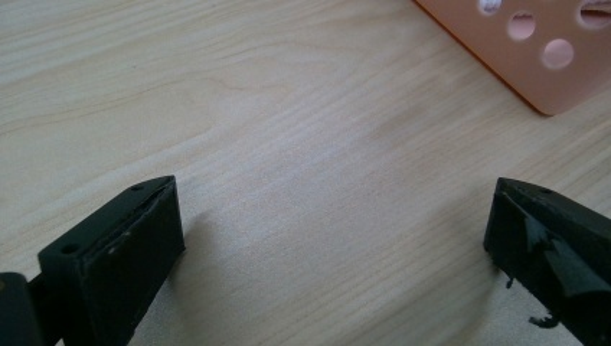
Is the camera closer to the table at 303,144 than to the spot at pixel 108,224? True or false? False.
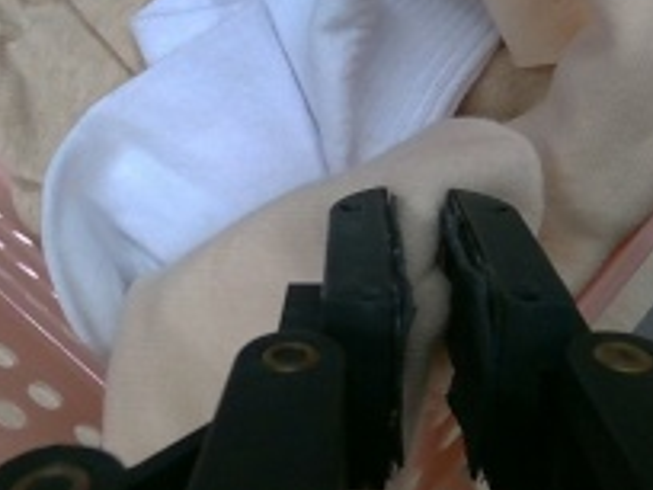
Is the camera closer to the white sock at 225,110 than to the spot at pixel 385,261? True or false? False.
